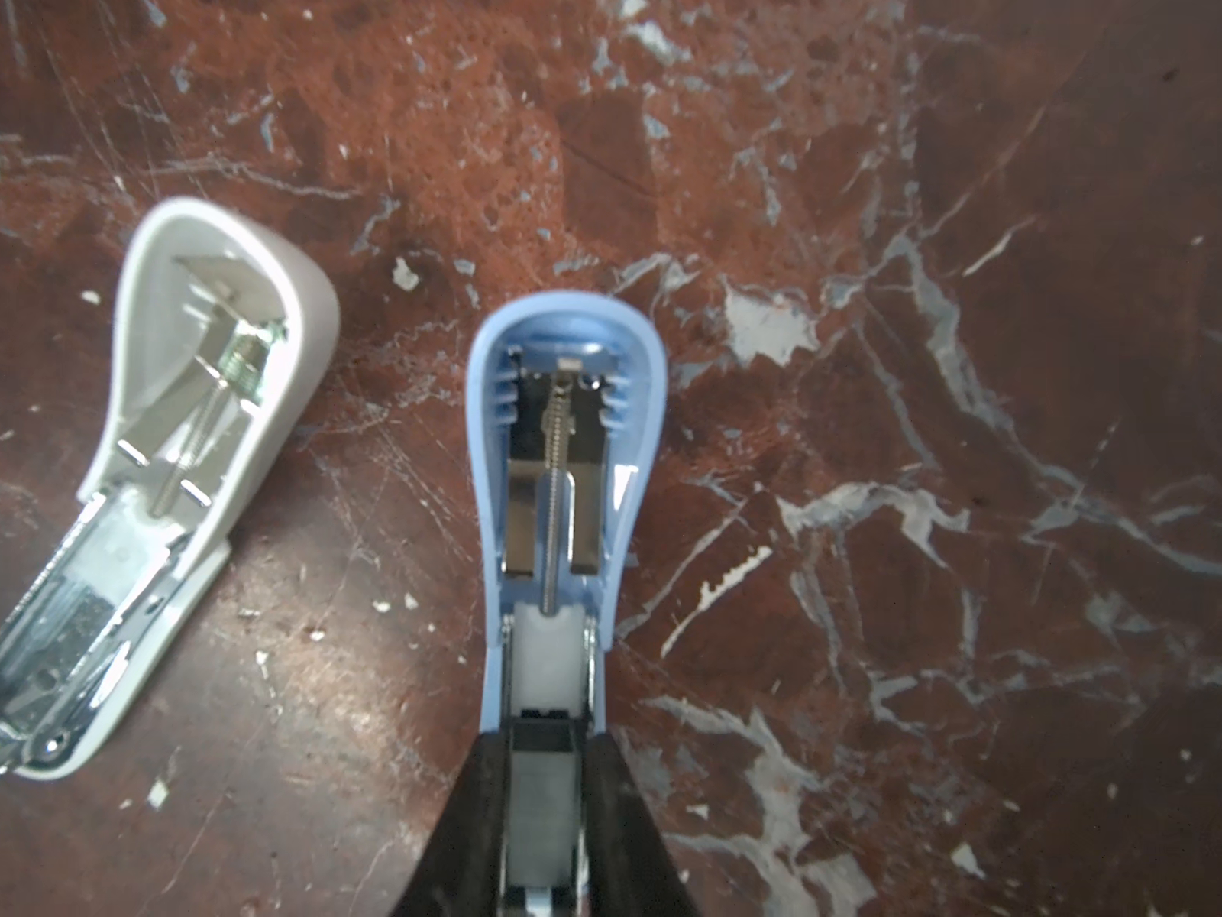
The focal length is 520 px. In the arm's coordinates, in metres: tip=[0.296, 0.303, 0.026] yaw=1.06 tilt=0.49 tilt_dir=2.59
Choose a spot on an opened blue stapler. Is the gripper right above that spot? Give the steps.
Opened blue stapler: at (483, 491)
Going straight down, the gripper lands at: (532, 757)
Gap right in the image ≈ -0.008 m
Gap up in the image ≈ 0.046 m
Image right, in the arm's axes = (cos(yaw), sin(yaw)) = (cos(1.06), sin(1.06)) = (0.489, 0.872)
Image up, in the arm's axes = (-sin(yaw), cos(yaw)) = (-0.872, 0.489)
Move = gap right · image right + gap up · image up = -0.008 · (0.489, 0.872) + 0.046 · (-0.872, 0.489) = (-0.044, 0.016) m
Target = tip + move = (0.296, 0.303) + (-0.044, 0.016) = (0.252, 0.319) m
Length of the move = √((-0.044)² + 0.016²) = 0.047 m
Lined up (within 0.02 m)? 0.047 ≥ 0.02, so no
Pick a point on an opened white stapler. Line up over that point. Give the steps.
Opened white stapler: at (196, 444)
Going straight down, the gripper lands at: (532, 757)
Gap right in the image ≈ -0.057 m
Gap up in the image ≈ 0.053 m
Image right, in the arm's axes = (cos(yaw), sin(yaw)) = (cos(1.06), sin(1.06)) = (0.489, 0.872)
Image up, in the arm's axes = (-sin(yaw), cos(yaw)) = (-0.872, 0.489)
Move = gap right · image right + gap up · image up = -0.057 · (0.489, 0.872) + 0.053 · (-0.872, 0.489) = (-0.074, -0.024) m
Target = tip + move = (0.296, 0.303) + (-0.074, -0.024) = (0.222, 0.279) m
Length of the move = √((-0.074)² + (-0.024)²) = 0.078 m
Already lined up (within 0.02 m)? 0.078 ≥ 0.02, so no
